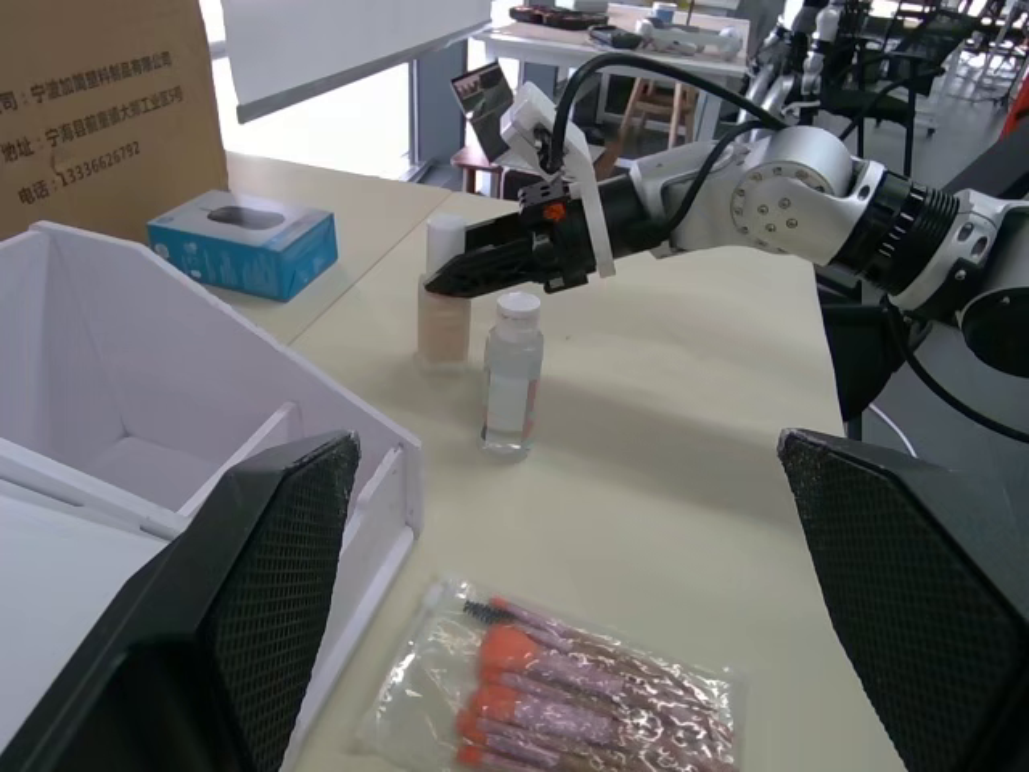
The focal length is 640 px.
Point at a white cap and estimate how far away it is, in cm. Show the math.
Pixel: (444, 242)
Edges: (446, 214), (446, 261)
Span in the image = 261 - 214 = 47 px
Physical span ≈ 2.8 cm
Depth = focal length * physical span / span in the image = 640 * 2.8 / 47 = 38.1 cm
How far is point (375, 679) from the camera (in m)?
0.27
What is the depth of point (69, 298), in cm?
28.3
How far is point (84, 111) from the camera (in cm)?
45.5
